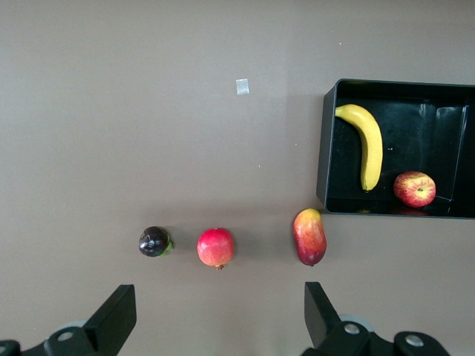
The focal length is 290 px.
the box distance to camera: 59.8cm
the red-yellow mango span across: 6.4cm
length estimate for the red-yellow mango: 11.3cm
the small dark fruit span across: 6.6cm
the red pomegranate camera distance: 57.4cm
